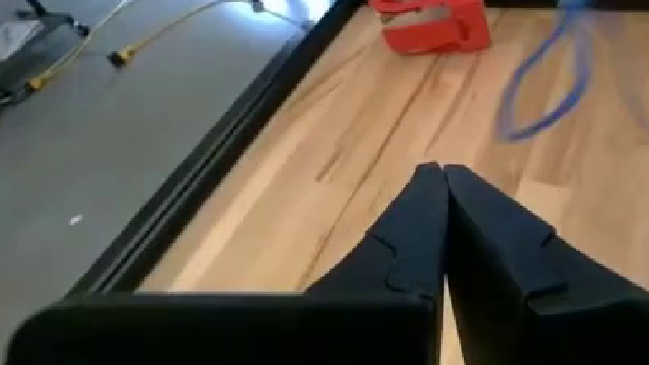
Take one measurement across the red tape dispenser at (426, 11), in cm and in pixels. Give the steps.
True size ≈ 10.6 cm
Edge pixels: (381, 14), (483, 9)
Apparent size = √((483 − 381)² + (14 − 9)²) = 102 px
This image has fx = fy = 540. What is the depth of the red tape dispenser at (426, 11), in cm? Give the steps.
Distance from the camera = focal length × true size ÷ apparent size = 540 × 10.6 ÷ 102 = 56.1 cm
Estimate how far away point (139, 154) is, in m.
2.014
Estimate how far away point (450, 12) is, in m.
0.520
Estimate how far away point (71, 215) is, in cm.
186.5
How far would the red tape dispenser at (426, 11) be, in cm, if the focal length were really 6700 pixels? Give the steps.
Distance from the camera = focal length × true size ÷ apparent size = 6700 × 10.6 ÷ 102 = 696.3 cm
